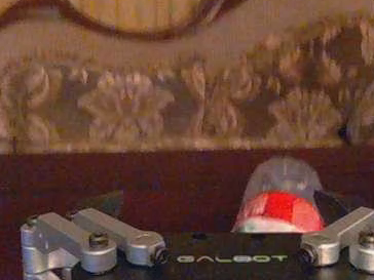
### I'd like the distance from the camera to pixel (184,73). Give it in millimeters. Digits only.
1417

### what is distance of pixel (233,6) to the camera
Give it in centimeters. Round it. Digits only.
160

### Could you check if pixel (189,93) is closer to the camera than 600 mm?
no

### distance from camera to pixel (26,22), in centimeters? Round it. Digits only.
141

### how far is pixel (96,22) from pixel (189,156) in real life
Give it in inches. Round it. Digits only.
47

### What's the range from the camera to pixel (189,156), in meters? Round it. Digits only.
0.46

